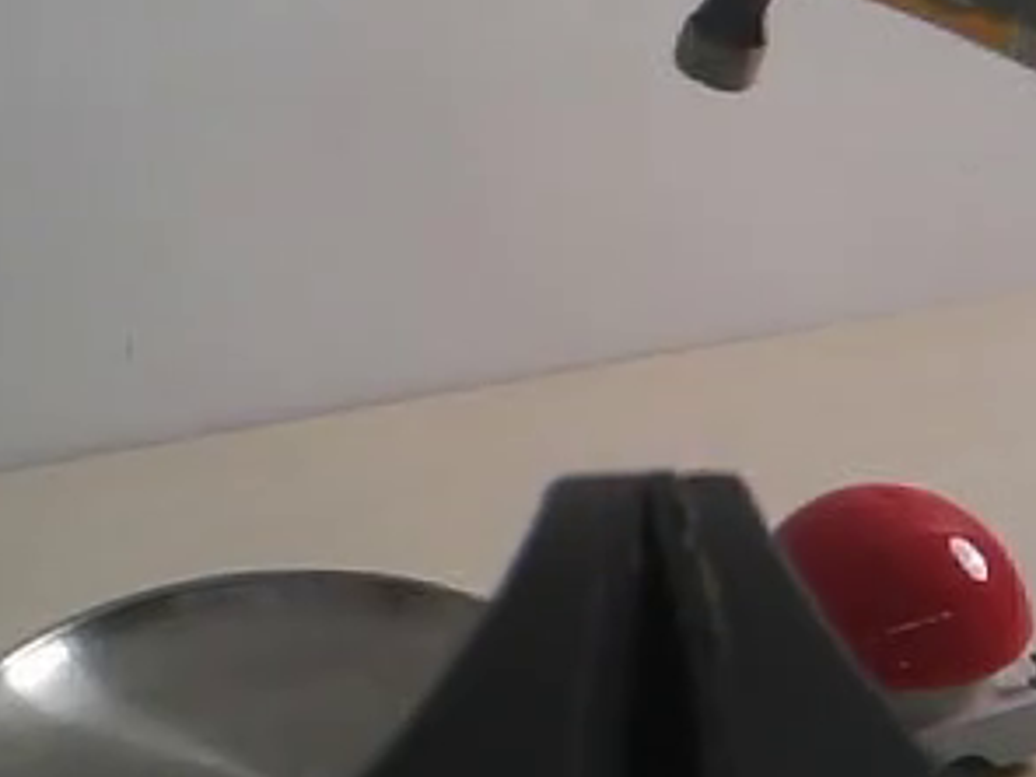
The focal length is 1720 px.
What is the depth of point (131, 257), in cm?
71.4
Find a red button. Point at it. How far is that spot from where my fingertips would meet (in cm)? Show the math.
Where the fingertips would meet: pixel (664, 598), depth ≈ 12.0 cm
Red button: pixel (908, 575), depth ≈ 52.7 cm
Ahead = object depth - fingertip depth = 52.7 - 12.0 = 40.7 cm
Right of the fingertips ≈ 8.0 cm
Down from the fingertips ≈ 10.1 cm
Total distance = √(ahead² + right² + down²) = √(40.7² + 8.0² + 10.1²) = 42.7 cm
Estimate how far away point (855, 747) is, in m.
0.08
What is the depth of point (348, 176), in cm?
75.7
